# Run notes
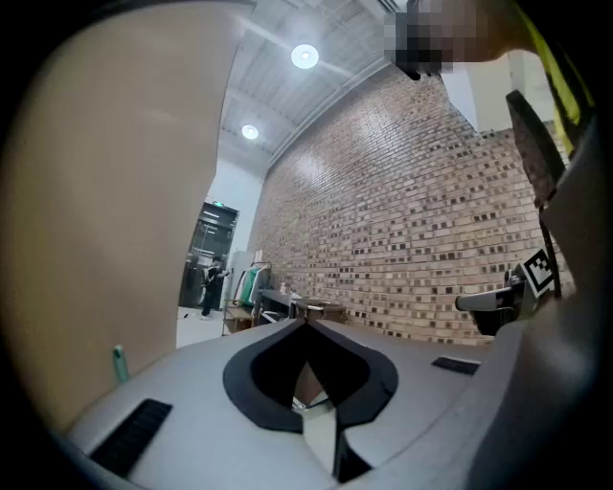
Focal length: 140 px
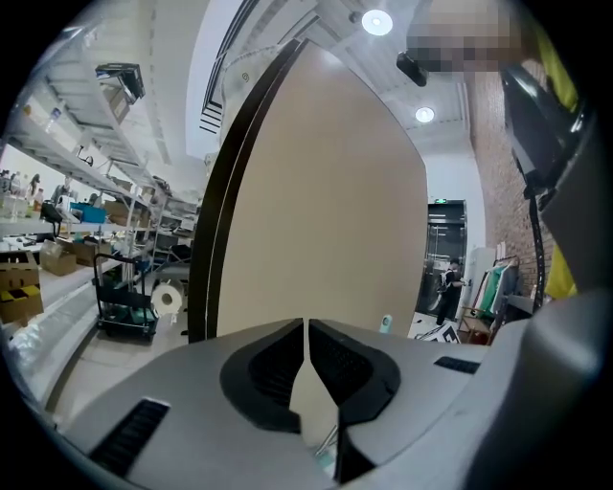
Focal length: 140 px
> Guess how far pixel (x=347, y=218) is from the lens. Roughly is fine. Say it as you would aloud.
thirty-one centimetres
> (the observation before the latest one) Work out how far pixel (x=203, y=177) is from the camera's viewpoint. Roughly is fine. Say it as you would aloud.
sixty centimetres
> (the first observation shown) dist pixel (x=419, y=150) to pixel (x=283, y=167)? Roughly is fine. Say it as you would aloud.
three hundred ninety-five centimetres
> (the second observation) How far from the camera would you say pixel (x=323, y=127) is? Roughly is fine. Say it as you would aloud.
twenty-six centimetres
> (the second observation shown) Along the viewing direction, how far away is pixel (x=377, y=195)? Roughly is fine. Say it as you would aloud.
thirty-seven centimetres
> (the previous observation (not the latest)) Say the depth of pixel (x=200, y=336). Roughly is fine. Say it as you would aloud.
two hundred thirty-three centimetres
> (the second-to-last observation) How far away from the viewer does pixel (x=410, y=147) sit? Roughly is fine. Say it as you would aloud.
one hundred twenty-one centimetres
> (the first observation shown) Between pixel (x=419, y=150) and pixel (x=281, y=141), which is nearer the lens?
pixel (x=419, y=150)
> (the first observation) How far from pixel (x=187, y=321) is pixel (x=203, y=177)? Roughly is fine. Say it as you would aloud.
three hundred ninety-eight centimetres
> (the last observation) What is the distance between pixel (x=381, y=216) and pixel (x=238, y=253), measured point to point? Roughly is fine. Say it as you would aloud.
thirty-eight centimetres
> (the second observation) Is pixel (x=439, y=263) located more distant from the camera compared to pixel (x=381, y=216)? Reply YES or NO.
YES
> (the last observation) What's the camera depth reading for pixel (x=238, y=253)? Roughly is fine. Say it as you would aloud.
twenty centimetres
